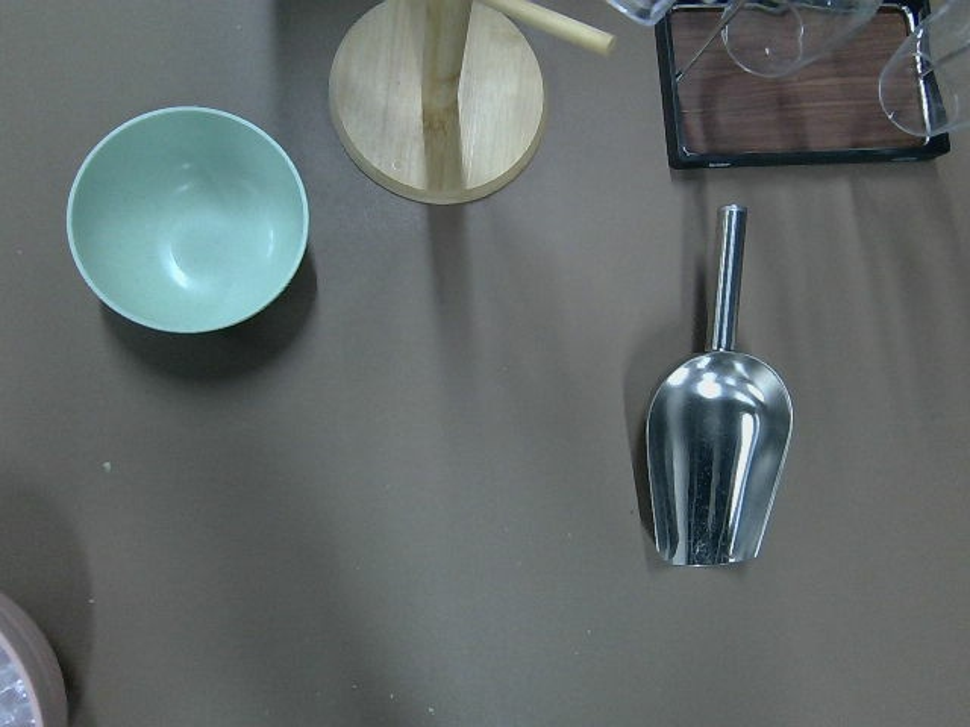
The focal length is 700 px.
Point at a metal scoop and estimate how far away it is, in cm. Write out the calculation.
Pixel: (719, 420)
Endpoints: (668, 375), (790, 406)
Span in pixels = √((790 - 668)² + (406 - 375)²) = 126 px
True span ≈ 8.3 cm
Distance = focal length × true span / span in pixels = 700 × 8.3 / 126 = 46.1 cm
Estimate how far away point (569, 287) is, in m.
0.48
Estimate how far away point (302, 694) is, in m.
0.44
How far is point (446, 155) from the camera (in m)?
0.47
